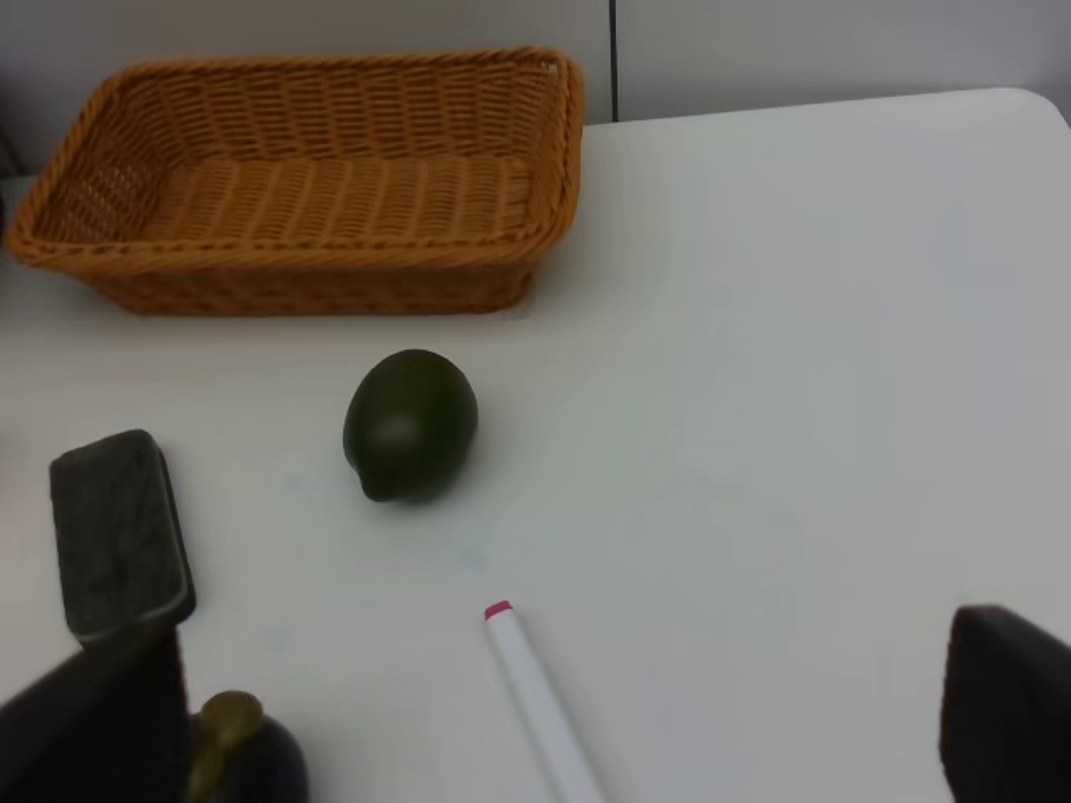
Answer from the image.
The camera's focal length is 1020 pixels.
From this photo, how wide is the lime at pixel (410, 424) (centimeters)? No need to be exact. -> roughly 6 centimeters
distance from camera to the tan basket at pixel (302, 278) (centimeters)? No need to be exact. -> roughly 53 centimeters
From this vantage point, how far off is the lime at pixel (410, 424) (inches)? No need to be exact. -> roughly 17 inches
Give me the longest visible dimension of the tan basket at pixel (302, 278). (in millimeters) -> roughly 299 millimeters
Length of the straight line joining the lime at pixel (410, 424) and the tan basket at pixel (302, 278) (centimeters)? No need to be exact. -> roughly 13 centimeters
